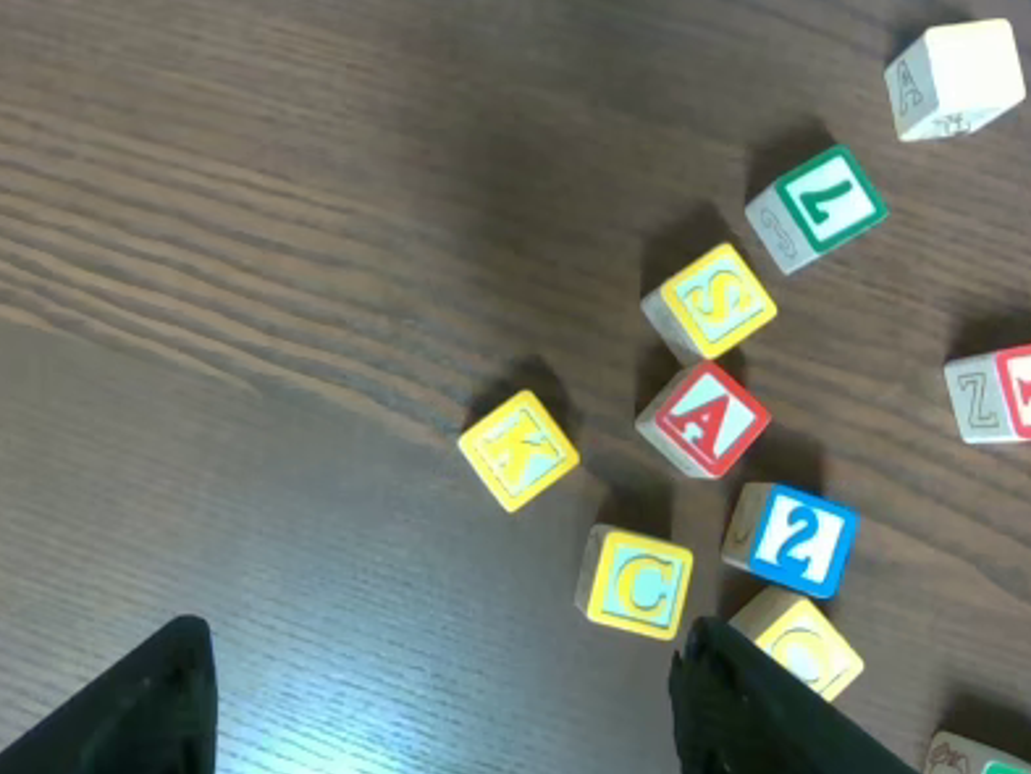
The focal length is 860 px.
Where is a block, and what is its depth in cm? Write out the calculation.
Location: (950, 77)
Edges: (944, 28), (965, 131)
Span in pixels = sqrt((965 - 944)^2 + (131 - 28)^2) = 105 px
True span ≈ 3.7 cm
Distance from the camera = focal length * true span / span in pixels = 860 * 3.7 / 105 = 30.3 cm
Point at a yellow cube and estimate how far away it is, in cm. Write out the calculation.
Location: (636, 570)
Edges: (583, 569), (685, 595)
Span in pixels = sqrt((685 - 583)^2 + (595 - 569)^2) = 105 px
True span ≈ 3.3 cm
Distance from the camera = focal length * true span / span in pixels = 860 * 3.3 / 105 = 27.0 cm
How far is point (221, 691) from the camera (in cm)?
30.3
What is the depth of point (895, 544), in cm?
30.5
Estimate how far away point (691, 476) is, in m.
0.308
